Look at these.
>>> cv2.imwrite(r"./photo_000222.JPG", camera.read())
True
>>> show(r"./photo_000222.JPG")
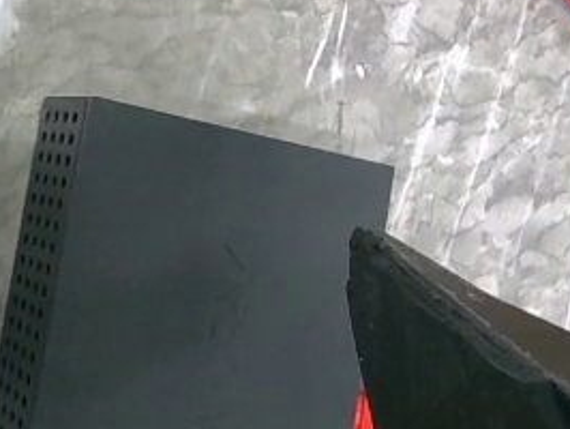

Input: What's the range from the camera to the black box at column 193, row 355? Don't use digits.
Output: Two hundred seven millimetres.
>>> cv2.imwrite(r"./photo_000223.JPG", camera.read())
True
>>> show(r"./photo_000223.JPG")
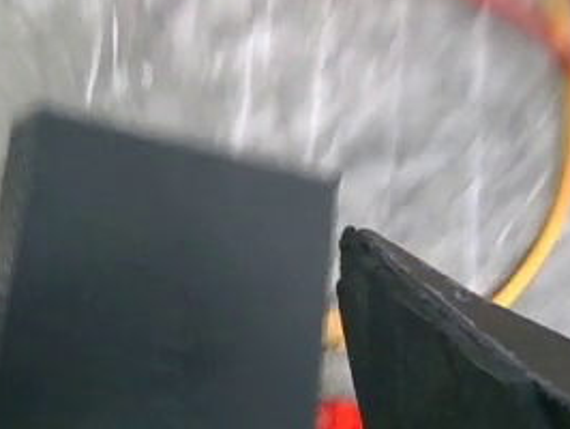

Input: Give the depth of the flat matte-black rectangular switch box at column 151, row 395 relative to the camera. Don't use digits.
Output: Two hundred twenty-six millimetres.
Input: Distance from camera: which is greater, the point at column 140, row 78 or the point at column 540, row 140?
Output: The point at column 540, row 140.
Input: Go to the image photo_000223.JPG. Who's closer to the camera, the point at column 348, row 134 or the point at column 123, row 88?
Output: The point at column 123, row 88.
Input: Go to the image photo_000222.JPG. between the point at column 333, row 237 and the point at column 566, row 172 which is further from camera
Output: The point at column 566, row 172.
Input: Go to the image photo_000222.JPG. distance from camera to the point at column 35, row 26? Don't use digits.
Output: One hundred ninety-eight millimetres.
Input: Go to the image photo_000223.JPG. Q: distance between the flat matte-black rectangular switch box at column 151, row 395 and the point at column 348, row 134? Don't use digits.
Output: One hundred twenty-three millimetres.
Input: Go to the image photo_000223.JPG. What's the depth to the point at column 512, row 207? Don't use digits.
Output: Three hundred forty-six millimetres.
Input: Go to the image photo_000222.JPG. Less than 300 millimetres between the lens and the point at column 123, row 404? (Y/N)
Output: Y.
